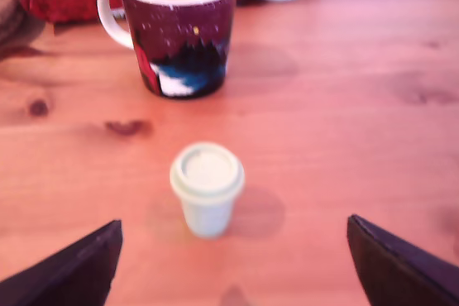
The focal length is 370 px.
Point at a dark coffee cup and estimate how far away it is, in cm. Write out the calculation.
Pixel: (177, 23)
Edge pixels: (129, 27), (231, 27)
Size in pixels = 231 - 129 = 102 px
Real size ≈ 7.2 cm
Depth = focal length * real size / size in pixels = 370 * 7.2 / 102 = 26.1 cm
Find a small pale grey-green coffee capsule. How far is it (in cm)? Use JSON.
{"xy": [207, 187], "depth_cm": 17.5}
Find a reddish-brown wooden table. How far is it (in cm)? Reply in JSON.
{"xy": [348, 111], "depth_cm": 28.6}
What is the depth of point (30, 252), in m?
0.197
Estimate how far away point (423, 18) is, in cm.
40.2
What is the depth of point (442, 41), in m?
0.365
